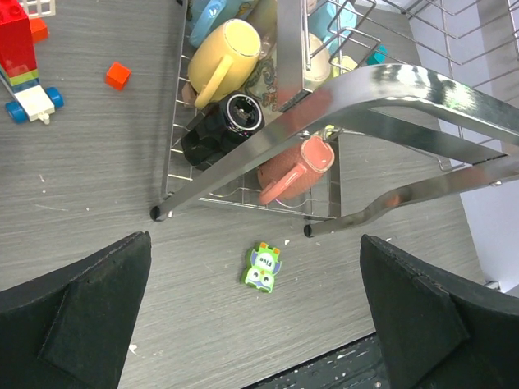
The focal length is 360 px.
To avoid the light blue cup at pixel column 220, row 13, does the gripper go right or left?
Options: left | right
right
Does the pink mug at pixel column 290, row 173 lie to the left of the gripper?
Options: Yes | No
No
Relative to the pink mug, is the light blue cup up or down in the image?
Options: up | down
up
